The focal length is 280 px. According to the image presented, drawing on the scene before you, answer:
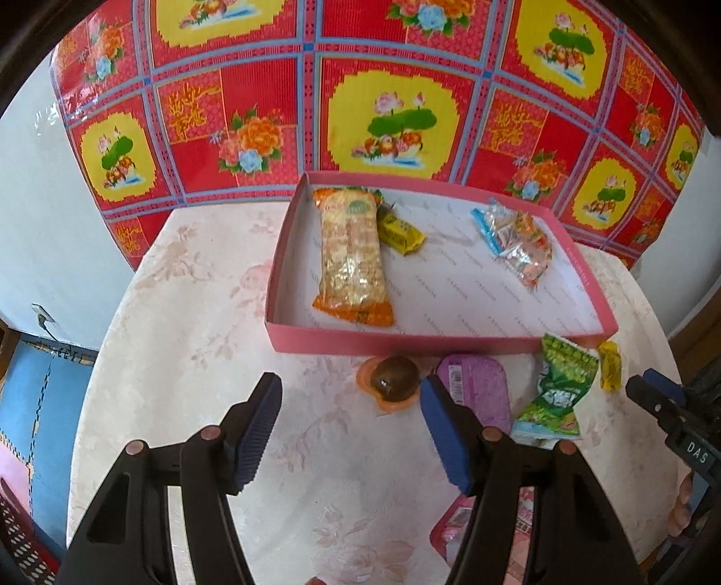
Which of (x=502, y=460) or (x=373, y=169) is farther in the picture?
(x=373, y=169)

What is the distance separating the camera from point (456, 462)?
2.81 inches

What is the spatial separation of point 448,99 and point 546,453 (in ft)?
0.821

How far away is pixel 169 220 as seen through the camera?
23.6 cm

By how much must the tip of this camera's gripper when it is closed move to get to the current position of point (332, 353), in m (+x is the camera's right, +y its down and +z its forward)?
(-0.010, -0.007, 0.031)

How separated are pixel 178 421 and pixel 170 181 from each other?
23.9cm

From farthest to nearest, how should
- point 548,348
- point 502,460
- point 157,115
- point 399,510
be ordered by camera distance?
1. point 157,115
2. point 548,348
3. point 399,510
4. point 502,460

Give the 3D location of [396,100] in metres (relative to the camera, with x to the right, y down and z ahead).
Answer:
(0.040, -0.172, 0.179)

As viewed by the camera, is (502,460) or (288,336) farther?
(288,336)

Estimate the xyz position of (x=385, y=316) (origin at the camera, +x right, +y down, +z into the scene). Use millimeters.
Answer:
(23, 6, 175)

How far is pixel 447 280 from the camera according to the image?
0.206 metres

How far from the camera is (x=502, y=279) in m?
0.212

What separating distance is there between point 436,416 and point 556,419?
94 mm

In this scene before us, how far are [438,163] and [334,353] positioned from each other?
7.94 inches

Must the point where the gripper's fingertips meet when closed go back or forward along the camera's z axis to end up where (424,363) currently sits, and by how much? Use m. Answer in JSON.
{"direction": "forward", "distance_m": 0.027}

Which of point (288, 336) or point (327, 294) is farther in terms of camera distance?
point (327, 294)

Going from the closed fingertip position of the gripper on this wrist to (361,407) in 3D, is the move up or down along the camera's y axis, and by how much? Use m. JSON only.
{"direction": "down", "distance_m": 0.021}

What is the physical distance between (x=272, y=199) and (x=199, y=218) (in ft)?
0.253

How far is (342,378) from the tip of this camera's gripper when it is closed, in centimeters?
2.7

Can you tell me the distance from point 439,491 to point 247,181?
0.296 meters

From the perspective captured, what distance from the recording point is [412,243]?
0.693ft

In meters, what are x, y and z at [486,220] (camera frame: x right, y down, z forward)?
(0.131, -0.083, 0.230)

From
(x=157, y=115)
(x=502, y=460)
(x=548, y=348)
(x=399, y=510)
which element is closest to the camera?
(x=502, y=460)

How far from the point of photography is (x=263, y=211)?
244 millimetres

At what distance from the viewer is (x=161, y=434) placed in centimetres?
12.2

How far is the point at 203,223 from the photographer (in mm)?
232

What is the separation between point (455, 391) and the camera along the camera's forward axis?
5.39 inches
